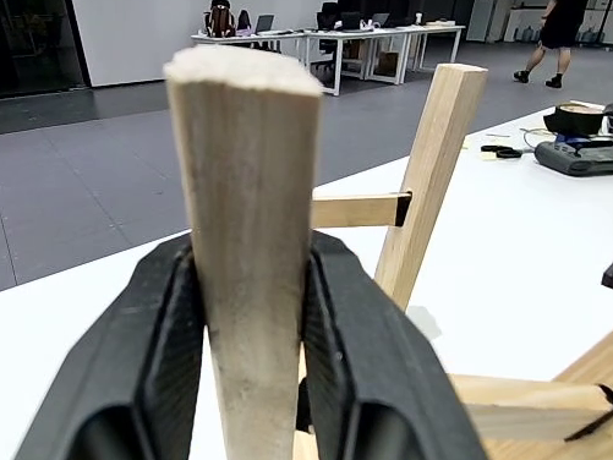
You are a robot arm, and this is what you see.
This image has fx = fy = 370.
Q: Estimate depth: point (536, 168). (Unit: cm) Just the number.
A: 72.4
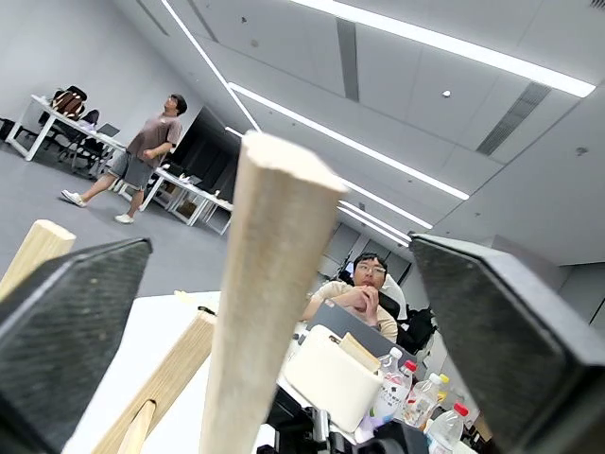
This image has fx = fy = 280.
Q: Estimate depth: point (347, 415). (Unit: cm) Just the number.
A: 70.2
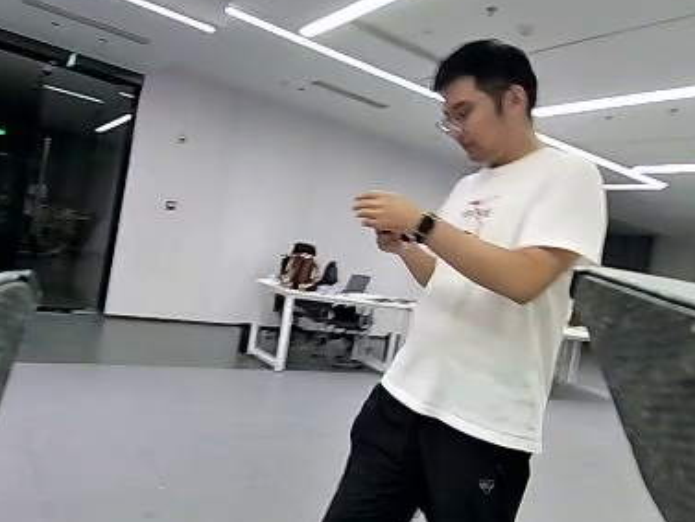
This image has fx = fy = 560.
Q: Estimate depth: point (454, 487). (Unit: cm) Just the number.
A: 106.2
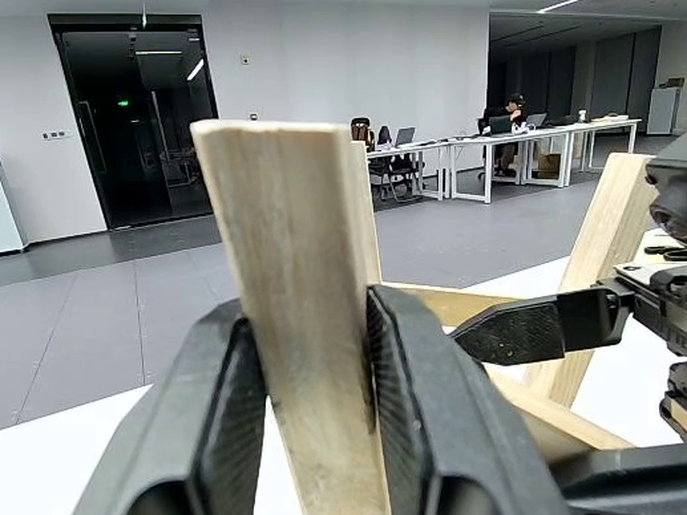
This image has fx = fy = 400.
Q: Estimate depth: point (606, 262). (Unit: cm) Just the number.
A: 21.9
